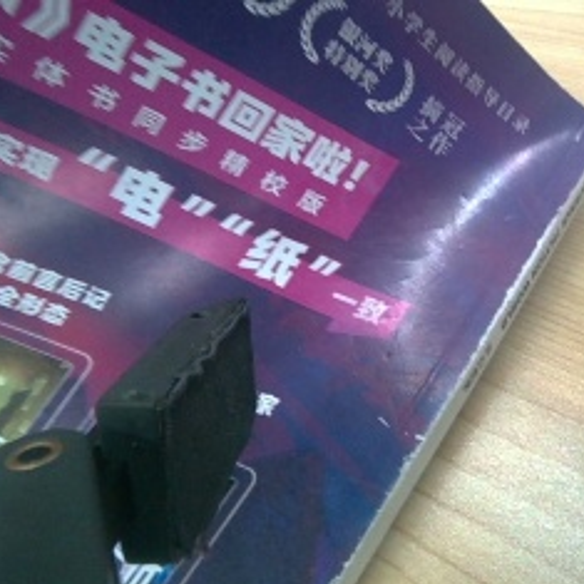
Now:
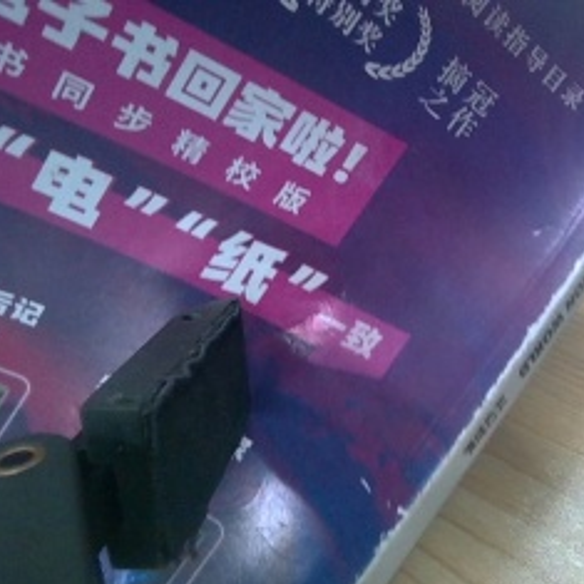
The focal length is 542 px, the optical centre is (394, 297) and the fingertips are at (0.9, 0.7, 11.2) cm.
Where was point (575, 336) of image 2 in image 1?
[546, 287]
